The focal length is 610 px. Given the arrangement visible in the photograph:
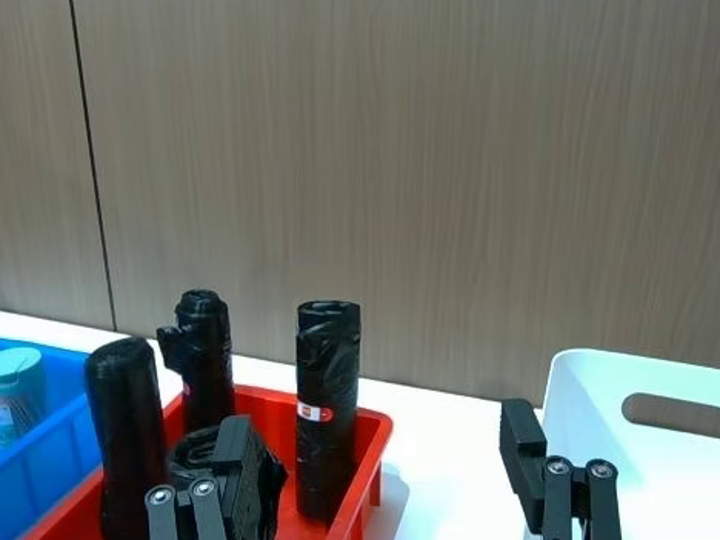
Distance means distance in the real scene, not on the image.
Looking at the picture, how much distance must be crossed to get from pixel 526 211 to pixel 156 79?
15.68 inches

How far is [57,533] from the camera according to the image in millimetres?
370

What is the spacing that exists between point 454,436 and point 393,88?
0.328 metres

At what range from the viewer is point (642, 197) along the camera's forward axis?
51.6 cm

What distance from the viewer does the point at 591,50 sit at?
48.7 cm

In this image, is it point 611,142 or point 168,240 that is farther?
point 168,240

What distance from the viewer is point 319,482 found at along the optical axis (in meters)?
0.449

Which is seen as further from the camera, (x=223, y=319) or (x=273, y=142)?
(x=273, y=142)

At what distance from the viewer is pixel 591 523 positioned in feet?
0.422

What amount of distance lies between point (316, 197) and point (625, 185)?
0.289m

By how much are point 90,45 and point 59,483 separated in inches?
17.11

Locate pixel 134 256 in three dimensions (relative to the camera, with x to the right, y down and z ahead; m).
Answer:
(-0.263, -0.017, 0.708)

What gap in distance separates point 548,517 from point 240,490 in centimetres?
6.9

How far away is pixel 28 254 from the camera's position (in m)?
0.757

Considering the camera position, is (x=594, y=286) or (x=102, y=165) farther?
(x=102, y=165)

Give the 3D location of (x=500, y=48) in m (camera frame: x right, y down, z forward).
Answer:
(0.121, -0.190, 0.508)

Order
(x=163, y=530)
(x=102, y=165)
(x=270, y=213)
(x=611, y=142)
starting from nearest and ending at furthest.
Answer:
(x=163, y=530), (x=611, y=142), (x=270, y=213), (x=102, y=165)

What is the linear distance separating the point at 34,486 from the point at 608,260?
50.3cm

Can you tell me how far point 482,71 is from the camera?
51.9 centimetres

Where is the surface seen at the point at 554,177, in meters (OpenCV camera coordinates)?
(0.173, -0.082, 0.532)

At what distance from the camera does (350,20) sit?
1.765 ft

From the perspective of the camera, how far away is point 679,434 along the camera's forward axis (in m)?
0.480

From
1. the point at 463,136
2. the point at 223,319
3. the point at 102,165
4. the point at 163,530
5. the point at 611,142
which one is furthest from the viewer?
the point at 102,165
